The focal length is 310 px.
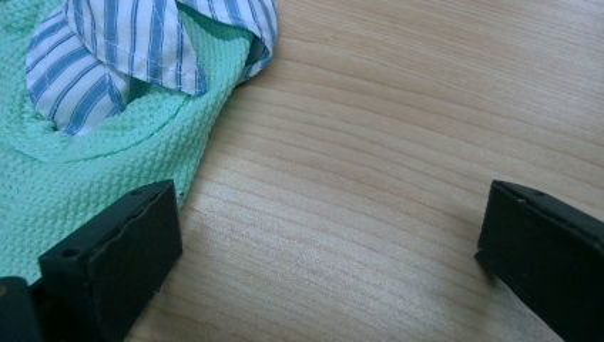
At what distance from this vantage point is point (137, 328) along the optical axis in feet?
0.282

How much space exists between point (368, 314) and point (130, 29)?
117 millimetres

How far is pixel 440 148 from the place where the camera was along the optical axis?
0.111 metres

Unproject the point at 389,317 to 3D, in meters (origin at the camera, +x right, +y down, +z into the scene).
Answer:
(0.025, 0.041, 0.086)

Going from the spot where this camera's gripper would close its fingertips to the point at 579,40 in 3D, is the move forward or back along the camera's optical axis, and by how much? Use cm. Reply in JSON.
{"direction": "forward", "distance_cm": 2.1}

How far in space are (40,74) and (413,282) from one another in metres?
0.142

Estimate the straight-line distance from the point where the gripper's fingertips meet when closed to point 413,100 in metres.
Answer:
0.049

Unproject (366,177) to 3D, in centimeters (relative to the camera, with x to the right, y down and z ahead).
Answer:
(2.2, 0.2, 10.6)

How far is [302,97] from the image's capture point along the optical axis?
122mm

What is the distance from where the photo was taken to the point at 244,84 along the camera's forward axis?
126 millimetres

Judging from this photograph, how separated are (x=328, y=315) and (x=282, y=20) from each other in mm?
124

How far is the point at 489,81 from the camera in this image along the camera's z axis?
12.4 cm

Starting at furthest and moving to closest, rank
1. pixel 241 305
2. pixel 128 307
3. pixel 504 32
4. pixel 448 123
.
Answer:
1. pixel 504 32
2. pixel 448 123
3. pixel 241 305
4. pixel 128 307

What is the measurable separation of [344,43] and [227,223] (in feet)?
0.300

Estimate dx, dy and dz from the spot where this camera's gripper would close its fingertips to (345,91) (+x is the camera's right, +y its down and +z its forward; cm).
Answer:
(0.9, -3.8, 1.1)

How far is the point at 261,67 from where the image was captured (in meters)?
0.124

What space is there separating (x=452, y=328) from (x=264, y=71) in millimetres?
111

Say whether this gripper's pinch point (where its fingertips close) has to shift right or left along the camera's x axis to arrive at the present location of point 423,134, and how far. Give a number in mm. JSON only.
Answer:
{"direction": "right", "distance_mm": 36}

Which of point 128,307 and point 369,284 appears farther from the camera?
point 369,284

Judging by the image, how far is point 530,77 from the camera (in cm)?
12.5

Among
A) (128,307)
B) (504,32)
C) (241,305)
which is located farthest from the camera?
(504,32)

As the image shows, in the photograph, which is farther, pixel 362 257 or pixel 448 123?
pixel 448 123

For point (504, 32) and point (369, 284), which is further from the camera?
point (504, 32)

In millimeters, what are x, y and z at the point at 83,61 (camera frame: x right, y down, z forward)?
(-77, -38, 108)

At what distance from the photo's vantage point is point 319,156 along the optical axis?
11.0cm

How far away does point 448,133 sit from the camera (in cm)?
11.4
